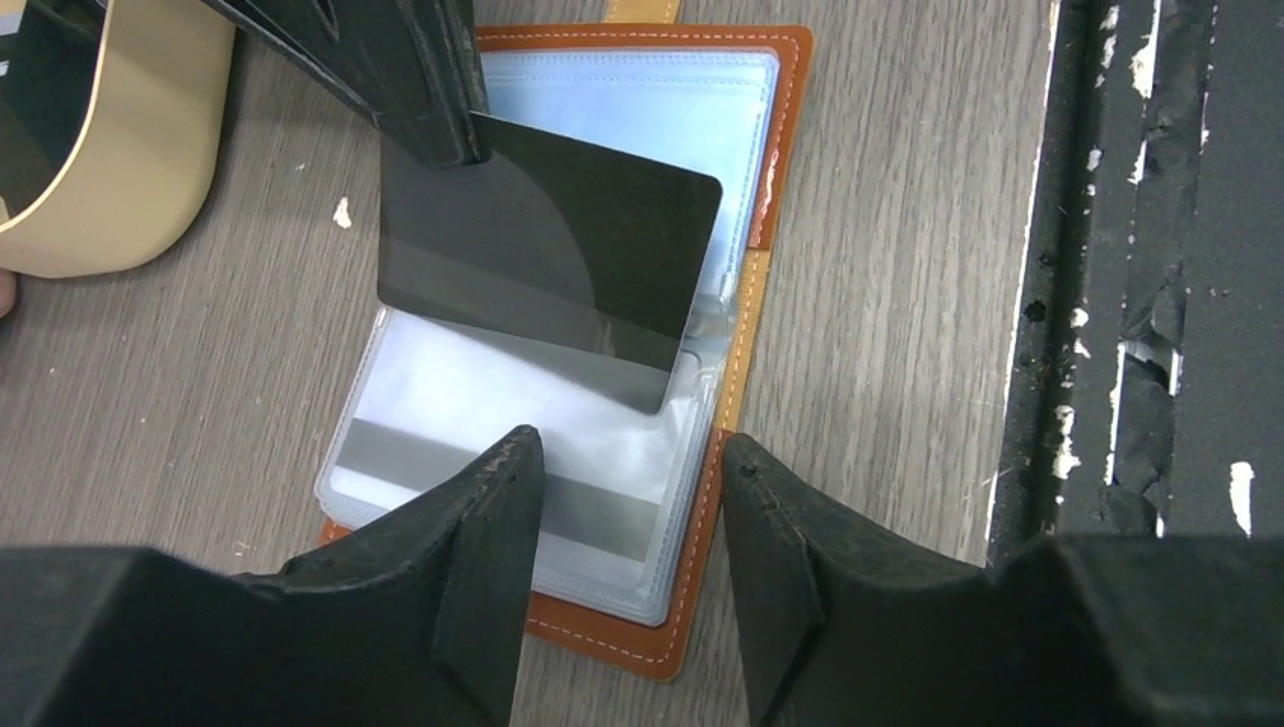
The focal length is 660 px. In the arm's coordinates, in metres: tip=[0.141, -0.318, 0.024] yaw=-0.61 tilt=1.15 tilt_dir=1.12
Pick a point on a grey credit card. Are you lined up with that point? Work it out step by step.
Grey credit card: at (545, 241)
Where the gripper would land if it went straight down: (630, 446)
Gap right in the picture ≈ -0.014 m
Gap up in the picture ≈ 0.044 m
Picture right, in the arm's axes = (cos(yaw), sin(yaw)) = (cos(-0.61), sin(-0.61)) = (0.820, -0.573)
Picture up, in the arm's axes = (-sin(yaw), cos(yaw)) = (0.573, 0.820)
Move = gap right · picture right + gap up · picture up = -0.014 · (0.820, -0.573) + 0.044 · (0.573, 0.820) = (0.014, 0.044) m
New position = tip + move = (0.141, -0.318) + (0.014, 0.044) = (0.155, -0.274) m
Length of the move = √(0.014² + 0.044²) = 0.046 m
Lined up (within 0.02 m)? 0.046 ≥ 0.02, so no
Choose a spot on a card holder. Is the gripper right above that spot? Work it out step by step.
Card holder: at (676, 94)
Where the gripper would land if it went straight down: (630, 446)
Gap right in the picture ≈ 0.012 m
Gap up in the picture ≈ 0.088 m
Picture right, in the arm's axes = (cos(yaw), sin(yaw)) = (cos(-0.61), sin(-0.61)) = (0.820, -0.573)
Picture up, in the arm's axes = (-sin(yaw), cos(yaw)) = (0.573, 0.820)
Move = gap right · picture right + gap up · picture up = 0.012 · (0.820, -0.573) + 0.088 · (0.573, 0.820) = (0.060, 0.065) m
New position = tip + move = (0.141, -0.318) + (0.060, 0.065) = (0.201, -0.253) m
Length of the move = √(0.060² + 0.065²) = 0.088 m
Lined up (within 0.02 m)? 0.088 ≥ 0.02, so no
